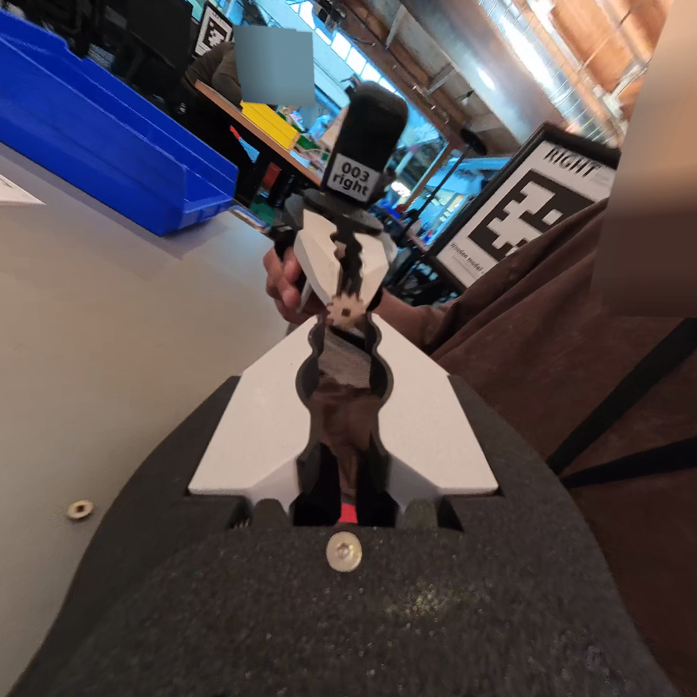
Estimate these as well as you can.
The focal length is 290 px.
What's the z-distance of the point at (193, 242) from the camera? 44.4 cm
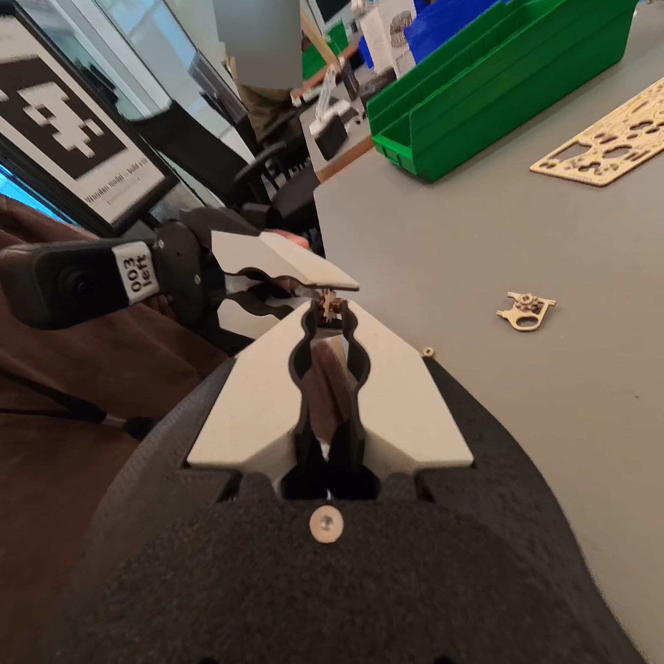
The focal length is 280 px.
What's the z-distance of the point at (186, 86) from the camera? 395.2 cm
